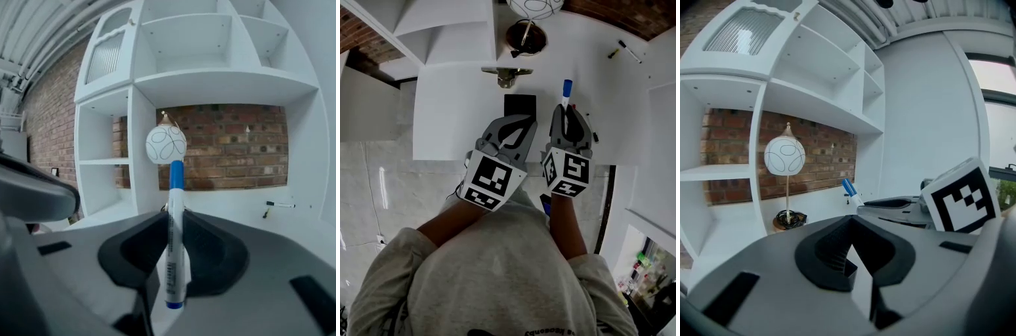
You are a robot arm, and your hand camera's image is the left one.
Input: Compute the depth of the marker at (175,231) in camera coordinates. Use inches.
Output: 4.2 inches.
Input: Tell me the distance from the viewpoint to the surface at (260,176). Use inches.
Output: 19.9 inches.
Input: What's the z-distance of the surface at (216,211) from the camera? Use inches.
Output: 18.7 inches.
Input: Distance of the surface at (134,211) from the lens? Use inches.
Output: 14.2 inches.
Input: I want to know how far the surface at (122,121) is from the camera. Use inches.
Output: 26.0 inches.
Input: What's the depth of the surface at (205,155) in this frame? Use inches.
Output: 22.4 inches.
